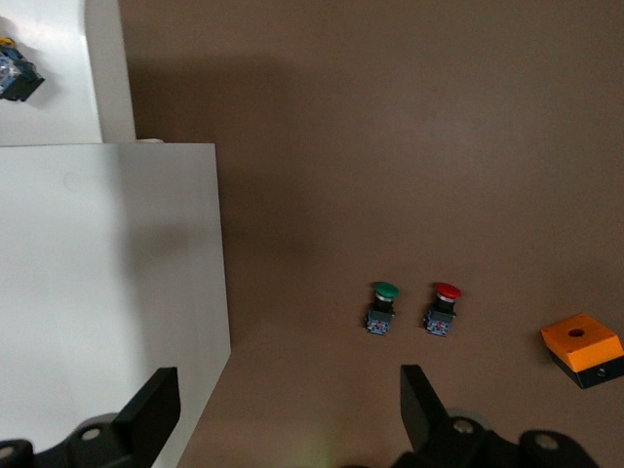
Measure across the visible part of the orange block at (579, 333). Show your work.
True span ~ 7.9 cm
Edge pixels: (573, 317), (592, 365)
Span in the image = sqrt((592 - 573)**2 + (365 - 317)**2) = 52 px
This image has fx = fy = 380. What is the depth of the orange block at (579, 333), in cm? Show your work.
Distance = focal length * true span / span in the image = 380 * 7.9 / 52 = 57.7 cm
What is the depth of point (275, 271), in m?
0.611
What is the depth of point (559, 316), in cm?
60.2
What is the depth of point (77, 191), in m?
0.305
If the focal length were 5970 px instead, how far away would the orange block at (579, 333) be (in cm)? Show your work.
Distance = focal length * true span / span in the image = 5970 * 7.9 / 52 = 907.0 cm
